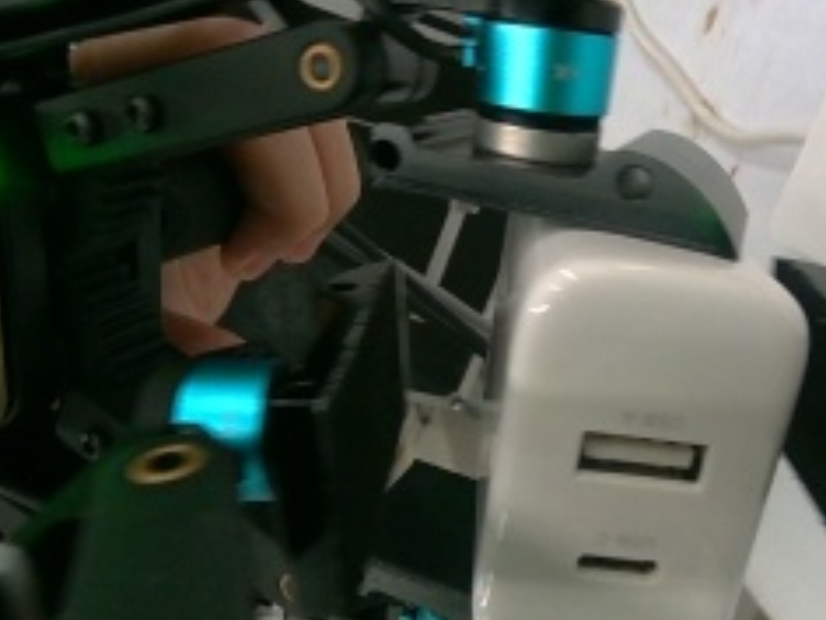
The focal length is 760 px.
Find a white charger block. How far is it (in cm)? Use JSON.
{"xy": [649, 338], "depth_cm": 5.7}
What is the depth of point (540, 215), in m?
0.07
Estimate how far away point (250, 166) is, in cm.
13.7
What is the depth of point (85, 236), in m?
0.09
